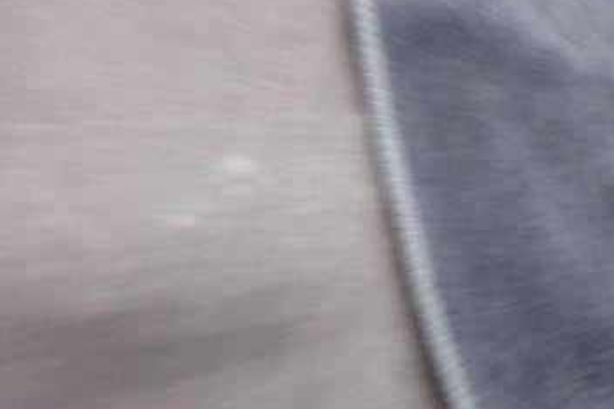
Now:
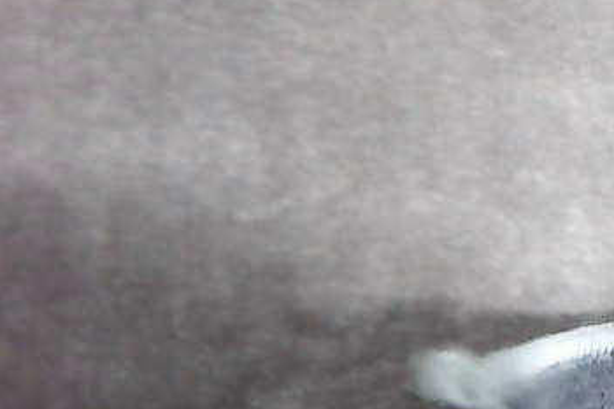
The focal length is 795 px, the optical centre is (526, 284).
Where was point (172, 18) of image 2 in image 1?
out of view
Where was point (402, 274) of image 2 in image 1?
out of view
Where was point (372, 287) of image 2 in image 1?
out of view
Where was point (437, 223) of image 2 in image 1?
out of view
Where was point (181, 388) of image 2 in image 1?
out of view
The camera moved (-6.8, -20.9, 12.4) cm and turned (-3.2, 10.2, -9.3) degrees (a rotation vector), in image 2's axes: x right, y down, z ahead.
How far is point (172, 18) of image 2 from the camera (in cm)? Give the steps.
Match in image 1: out of view, so can't triangulate
Depth by eye ≈ 10.9 cm
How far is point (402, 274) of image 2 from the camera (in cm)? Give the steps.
Match in image 1: out of view, so can't triangulate
Depth by eye ≈ 13.0 cm
